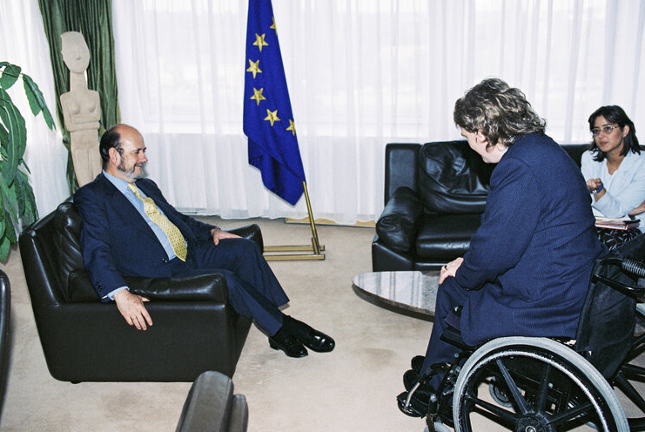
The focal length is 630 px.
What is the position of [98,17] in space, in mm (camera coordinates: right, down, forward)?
(-1664, -1473, 4692)

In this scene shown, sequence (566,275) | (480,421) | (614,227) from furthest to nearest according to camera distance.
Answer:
(614,227) → (480,421) → (566,275)

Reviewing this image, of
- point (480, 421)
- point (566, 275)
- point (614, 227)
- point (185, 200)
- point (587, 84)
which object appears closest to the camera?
point (566, 275)

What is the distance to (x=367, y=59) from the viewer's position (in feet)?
14.8

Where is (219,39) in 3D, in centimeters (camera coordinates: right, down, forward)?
(-77, -132, 473)

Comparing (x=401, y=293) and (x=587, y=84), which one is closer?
(x=401, y=293)

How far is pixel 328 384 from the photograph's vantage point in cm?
267

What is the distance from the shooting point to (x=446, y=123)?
4.52 m

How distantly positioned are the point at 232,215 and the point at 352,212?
3.20 feet

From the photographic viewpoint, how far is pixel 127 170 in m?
2.72

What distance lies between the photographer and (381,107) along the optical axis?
14.9 ft

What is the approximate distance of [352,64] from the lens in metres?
4.55

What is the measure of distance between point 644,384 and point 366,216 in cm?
253

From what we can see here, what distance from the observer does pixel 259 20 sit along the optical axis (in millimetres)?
3927

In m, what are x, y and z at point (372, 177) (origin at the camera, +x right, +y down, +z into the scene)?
(0.38, -0.29, 4.75)

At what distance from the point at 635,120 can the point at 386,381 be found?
2.73 m

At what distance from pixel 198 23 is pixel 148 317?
2889mm

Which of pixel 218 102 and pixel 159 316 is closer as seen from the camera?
pixel 159 316

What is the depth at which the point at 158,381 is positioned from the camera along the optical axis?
264 cm

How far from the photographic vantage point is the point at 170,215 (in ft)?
9.70

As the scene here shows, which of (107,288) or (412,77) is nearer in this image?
(107,288)

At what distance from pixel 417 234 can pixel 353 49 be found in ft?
5.60

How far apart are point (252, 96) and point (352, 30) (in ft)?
3.31
